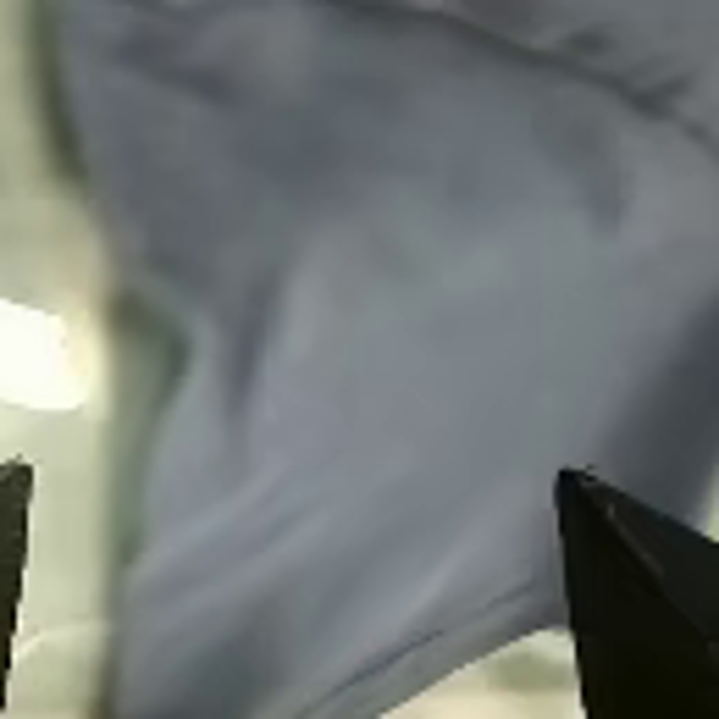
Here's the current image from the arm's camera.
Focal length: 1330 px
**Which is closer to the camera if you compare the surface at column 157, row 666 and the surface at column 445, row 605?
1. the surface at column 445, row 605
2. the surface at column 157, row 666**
2. the surface at column 157, row 666

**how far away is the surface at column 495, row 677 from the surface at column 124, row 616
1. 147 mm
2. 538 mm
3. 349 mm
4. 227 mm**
1. 147 mm

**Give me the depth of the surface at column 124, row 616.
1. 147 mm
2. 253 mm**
2. 253 mm

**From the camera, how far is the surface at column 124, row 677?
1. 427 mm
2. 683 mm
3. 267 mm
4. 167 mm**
3. 267 mm

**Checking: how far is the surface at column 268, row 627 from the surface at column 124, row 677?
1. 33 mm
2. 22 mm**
1. 33 mm

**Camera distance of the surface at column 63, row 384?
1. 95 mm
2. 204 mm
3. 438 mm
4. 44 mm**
2. 204 mm

